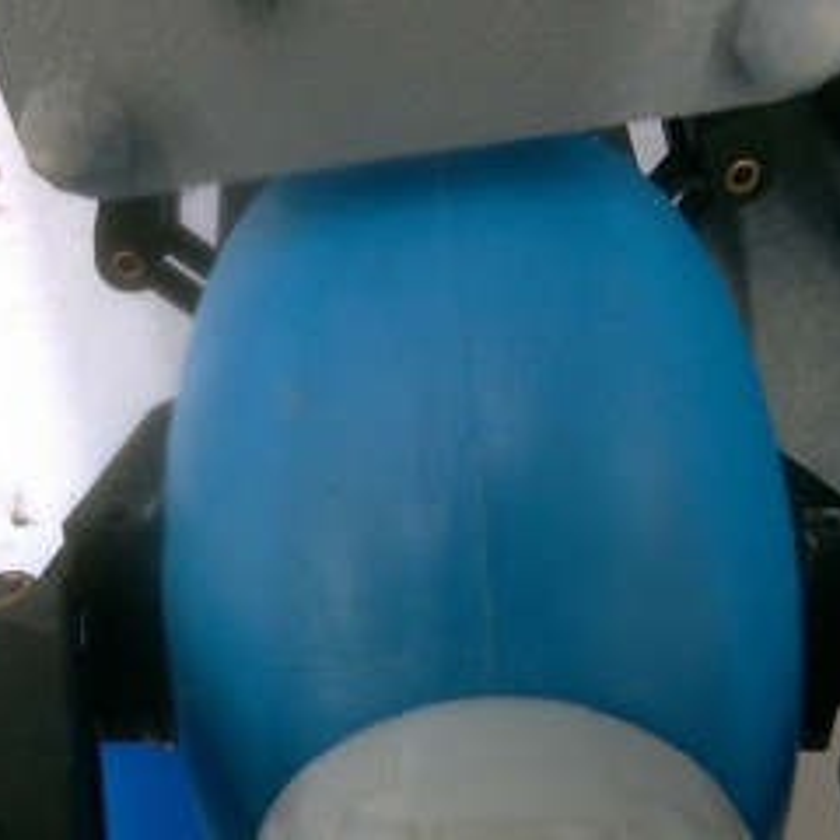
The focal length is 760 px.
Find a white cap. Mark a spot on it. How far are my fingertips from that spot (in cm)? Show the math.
Where the fingertips would meet: at (426, 471), depth ≈ 11.4 cm
White cap: at (502, 768), depth ≈ 5.5 cm
Forward = object depth - fingertip depth = 5.5 - 11.4 = -5.9 cm
Right of the fingertips ≈ 0.1 cm
Down from the fingertips ≈ 1.8 cm
Distance = √(forward² + right² + down²) = √((-5.9)² + 0.1² + 1.8²) = 6.2 cm
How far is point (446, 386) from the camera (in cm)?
6.7
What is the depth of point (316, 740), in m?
0.065
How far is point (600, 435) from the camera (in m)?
0.066
